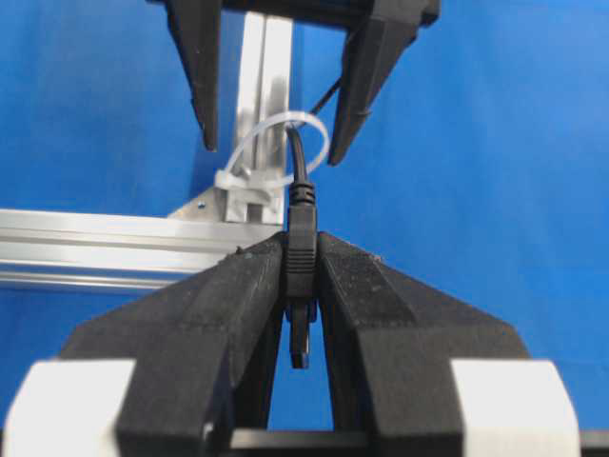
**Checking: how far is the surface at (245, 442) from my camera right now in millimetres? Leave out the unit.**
69

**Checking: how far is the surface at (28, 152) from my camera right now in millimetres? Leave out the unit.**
341

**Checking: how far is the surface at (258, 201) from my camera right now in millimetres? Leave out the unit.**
302

